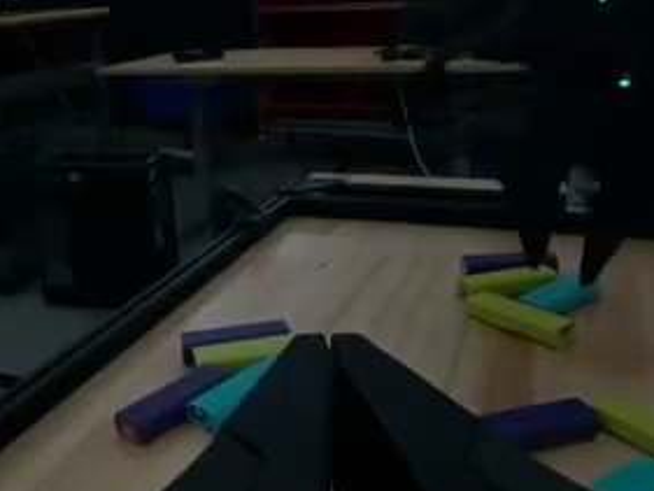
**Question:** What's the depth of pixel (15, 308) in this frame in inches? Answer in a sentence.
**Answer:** The image puts pixel (15, 308) at a depth of 105.5 inches.

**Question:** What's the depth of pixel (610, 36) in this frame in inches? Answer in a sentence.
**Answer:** The image puts pixel (610, 36) at a depth of 17.6 inches.

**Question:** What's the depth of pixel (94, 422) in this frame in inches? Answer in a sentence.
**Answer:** The image puts pixel (94, 422) at a depth of 17.5 inches.

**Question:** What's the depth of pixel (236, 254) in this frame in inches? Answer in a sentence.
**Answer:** The image puts pixel (236, 254) at a depth of 27.7 inches.

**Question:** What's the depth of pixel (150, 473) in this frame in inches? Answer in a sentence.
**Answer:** The image puts pixel (150, 473) at a depth of 15.6 inches.

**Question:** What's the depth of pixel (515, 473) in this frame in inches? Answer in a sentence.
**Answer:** The image puts pixel (515, 473) at a depth of 2.6 inches.

